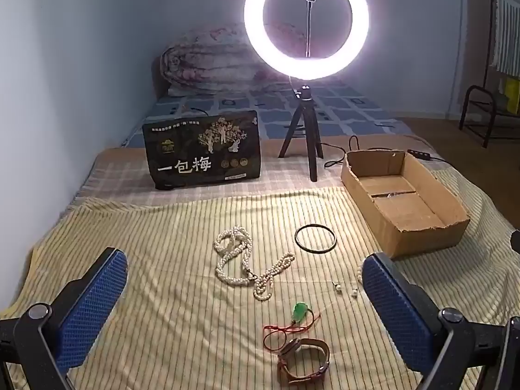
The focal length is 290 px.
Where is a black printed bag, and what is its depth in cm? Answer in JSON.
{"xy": [203, 154], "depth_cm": 58.2}
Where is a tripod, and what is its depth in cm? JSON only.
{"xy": [307, 110], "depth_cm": 59.4}
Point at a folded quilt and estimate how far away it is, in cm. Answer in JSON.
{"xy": [203, 65], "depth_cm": 124.0}
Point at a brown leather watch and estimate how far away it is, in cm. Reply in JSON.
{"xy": [302, 361], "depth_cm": 27.2}
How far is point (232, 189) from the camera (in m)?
0.587
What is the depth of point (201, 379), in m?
0.256
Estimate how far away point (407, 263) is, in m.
0.378
